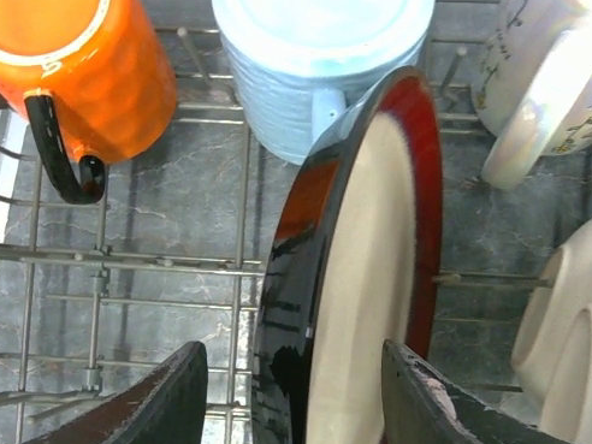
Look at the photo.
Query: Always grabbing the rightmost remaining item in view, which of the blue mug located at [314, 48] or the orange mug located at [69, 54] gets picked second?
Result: The orange mug
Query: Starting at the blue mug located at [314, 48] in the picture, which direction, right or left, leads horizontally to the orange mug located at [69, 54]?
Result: Left
